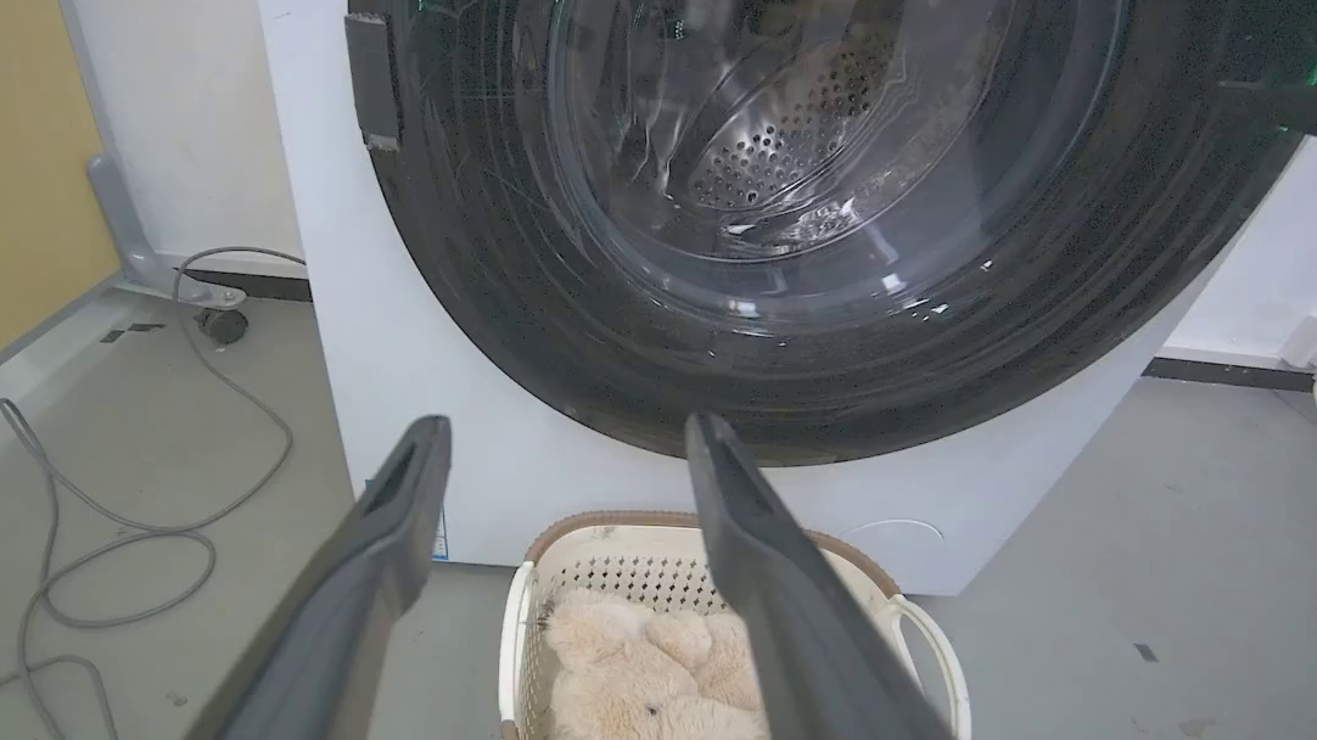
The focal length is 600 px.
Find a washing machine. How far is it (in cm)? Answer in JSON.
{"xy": [836, 207], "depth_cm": 40.4}
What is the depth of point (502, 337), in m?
0.388
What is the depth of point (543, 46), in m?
0.317
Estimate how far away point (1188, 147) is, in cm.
29.7
